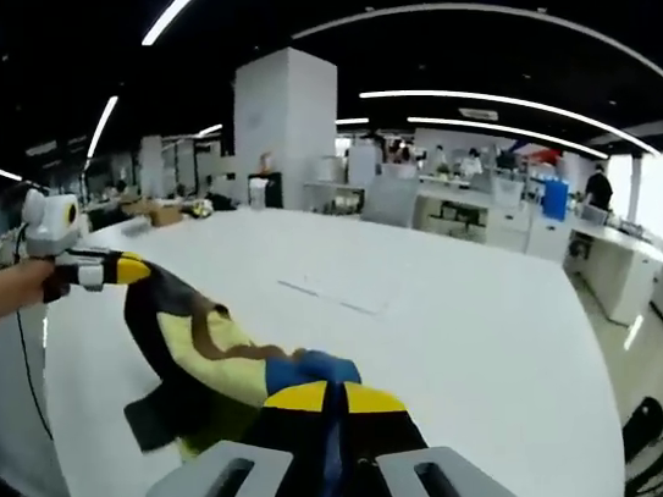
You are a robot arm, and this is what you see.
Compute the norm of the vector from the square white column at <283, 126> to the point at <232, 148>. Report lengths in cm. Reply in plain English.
About 99 centimetres apart.
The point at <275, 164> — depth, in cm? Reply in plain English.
It's 291 centimetres away.
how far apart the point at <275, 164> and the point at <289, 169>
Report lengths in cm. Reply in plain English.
My estimate is 21 centimetres.
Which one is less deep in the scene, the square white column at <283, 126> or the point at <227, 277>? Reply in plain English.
That's the point at <227, 277>.
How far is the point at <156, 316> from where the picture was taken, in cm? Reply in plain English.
Roughly 22 centimetres.
